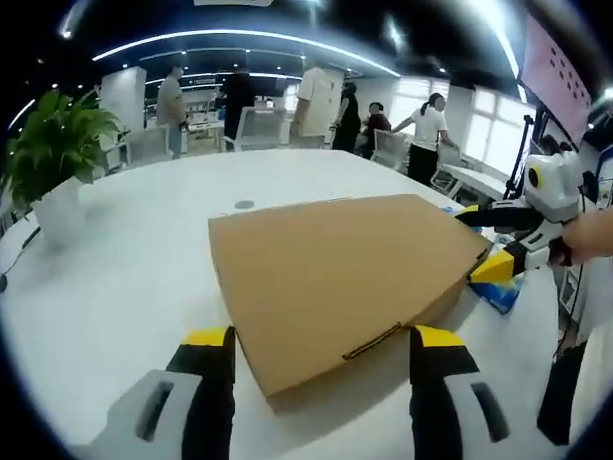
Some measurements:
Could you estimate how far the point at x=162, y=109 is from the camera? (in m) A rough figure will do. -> 1.60 m
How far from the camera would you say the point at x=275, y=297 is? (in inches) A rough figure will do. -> 4 in
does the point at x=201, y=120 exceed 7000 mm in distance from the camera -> no
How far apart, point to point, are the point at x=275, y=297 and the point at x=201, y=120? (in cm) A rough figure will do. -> 545 cm
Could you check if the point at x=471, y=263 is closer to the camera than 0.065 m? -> no
